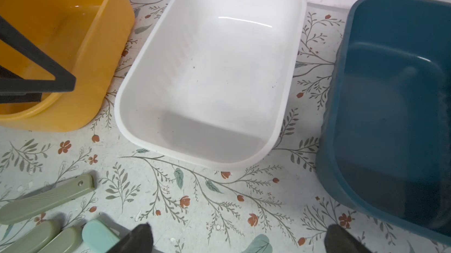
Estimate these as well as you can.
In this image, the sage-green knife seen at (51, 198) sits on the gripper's left.
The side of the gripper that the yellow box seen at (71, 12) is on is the left.
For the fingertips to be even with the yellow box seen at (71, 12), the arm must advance 0.295 m.
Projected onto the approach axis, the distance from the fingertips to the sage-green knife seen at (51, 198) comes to 0.088 m.
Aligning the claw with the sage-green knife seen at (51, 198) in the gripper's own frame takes 0.212 m to the left and 0.066 m down.
